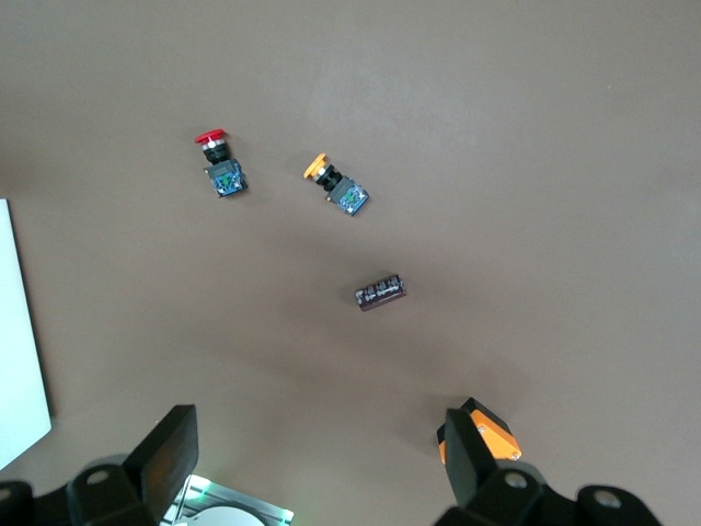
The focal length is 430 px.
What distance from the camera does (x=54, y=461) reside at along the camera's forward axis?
0.666 meters

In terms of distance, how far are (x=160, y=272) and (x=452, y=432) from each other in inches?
21.04

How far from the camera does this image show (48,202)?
1.857ft

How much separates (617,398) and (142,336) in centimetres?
67.0

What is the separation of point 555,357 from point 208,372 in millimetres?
485

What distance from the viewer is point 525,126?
19.90 inches

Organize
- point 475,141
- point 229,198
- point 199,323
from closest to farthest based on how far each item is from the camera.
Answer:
1. point 475,141
2. point 229,198
3. point 199,323

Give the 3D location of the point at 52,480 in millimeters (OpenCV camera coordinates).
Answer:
(-484, 347, 675)

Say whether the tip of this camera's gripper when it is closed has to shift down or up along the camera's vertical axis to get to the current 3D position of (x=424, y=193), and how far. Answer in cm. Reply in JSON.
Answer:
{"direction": "up", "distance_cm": 14.9}

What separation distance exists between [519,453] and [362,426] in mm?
214

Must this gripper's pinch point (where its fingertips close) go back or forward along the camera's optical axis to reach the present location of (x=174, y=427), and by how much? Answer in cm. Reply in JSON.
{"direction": "back", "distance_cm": 3.3}

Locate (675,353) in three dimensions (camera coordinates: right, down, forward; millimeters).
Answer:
(429, 118, 559)

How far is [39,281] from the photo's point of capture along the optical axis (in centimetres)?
59.4

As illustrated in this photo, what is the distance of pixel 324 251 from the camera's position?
1.826ft

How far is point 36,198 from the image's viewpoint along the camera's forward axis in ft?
1.857

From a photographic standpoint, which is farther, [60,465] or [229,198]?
[60,465]

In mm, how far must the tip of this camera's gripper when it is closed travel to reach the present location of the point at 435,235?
408

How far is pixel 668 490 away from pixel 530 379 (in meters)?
0.269

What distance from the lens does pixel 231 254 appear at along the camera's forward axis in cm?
56.6

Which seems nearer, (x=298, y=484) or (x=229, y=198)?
(x=229, y=198)

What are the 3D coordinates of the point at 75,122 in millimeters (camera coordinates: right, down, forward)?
(-357, -183, 539)

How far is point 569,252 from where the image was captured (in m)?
0.537

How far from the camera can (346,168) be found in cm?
53.0

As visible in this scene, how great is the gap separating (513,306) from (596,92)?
0.275 metres

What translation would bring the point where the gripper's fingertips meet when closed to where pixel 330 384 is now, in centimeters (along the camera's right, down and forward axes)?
(-2.2, 10.9, 43.7)

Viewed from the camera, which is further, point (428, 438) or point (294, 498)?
point (294, 498)

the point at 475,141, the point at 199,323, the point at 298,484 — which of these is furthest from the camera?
the point at 298,484
